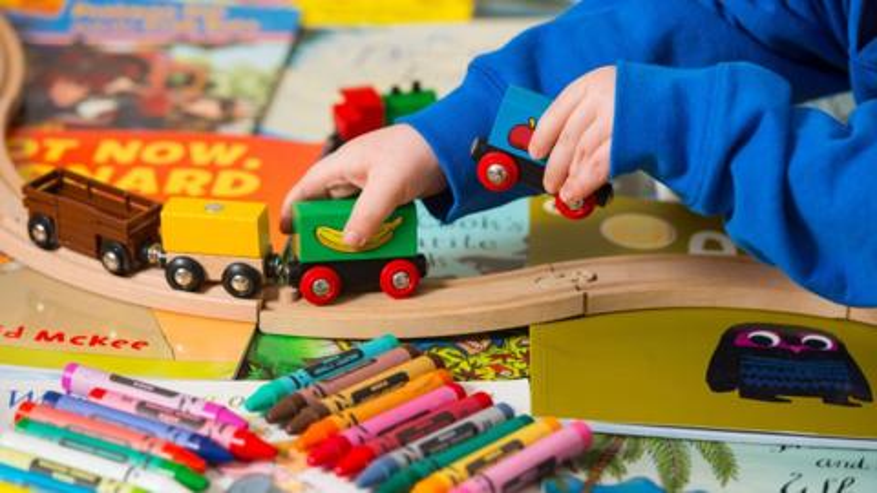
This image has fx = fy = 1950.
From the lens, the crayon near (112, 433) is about 87.5 cm away.
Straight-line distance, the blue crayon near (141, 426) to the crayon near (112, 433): 1.4 cm.
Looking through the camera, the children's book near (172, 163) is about 116.6 cm away.
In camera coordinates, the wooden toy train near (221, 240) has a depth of 98.5 cm.
